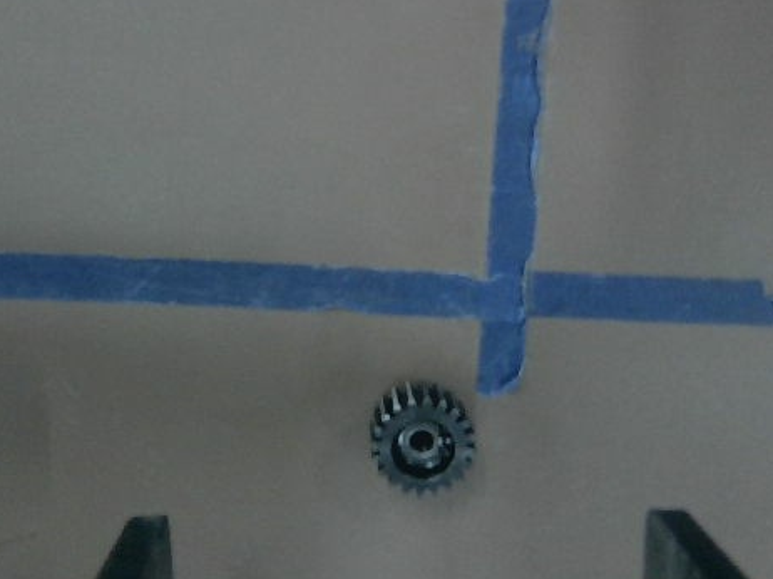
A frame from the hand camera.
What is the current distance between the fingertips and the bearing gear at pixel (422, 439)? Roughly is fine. ~2 centimetres
